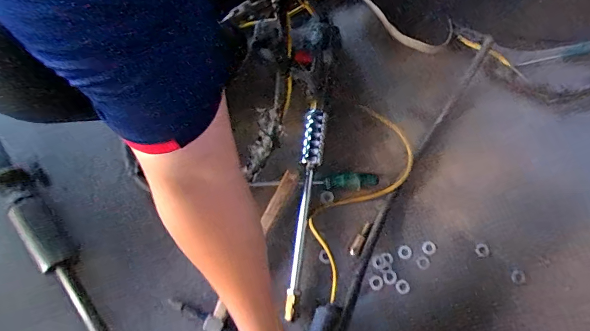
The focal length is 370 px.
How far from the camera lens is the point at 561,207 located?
2.226 feet

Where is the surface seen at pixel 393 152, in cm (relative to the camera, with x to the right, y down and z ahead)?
(18.7, -2.4, 69.0)

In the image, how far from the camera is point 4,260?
0.528m

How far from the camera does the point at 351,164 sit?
2.225ft

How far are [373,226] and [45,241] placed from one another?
54.3 centimetres

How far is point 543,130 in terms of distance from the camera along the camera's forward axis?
0.717 m

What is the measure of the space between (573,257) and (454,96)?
0.360m

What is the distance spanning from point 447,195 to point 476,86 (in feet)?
0.759

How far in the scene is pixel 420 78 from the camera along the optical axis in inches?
28.98

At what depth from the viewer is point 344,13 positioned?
2.432 ft

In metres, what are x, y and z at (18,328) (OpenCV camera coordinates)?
(-0.314, 0.186, 0.415)

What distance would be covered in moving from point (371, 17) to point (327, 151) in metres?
0.301

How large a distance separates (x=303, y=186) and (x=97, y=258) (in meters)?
0.386

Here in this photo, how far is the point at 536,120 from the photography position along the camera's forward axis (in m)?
0.720

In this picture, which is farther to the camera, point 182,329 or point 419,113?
point 419,113

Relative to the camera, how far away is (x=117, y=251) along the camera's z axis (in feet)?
2.254

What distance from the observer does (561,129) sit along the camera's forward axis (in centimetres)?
71.8

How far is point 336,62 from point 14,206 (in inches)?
24.41

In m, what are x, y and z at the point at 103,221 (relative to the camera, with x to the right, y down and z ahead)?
(-0.366, 0.107, 0.698)

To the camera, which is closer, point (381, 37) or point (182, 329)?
point (182, 329)
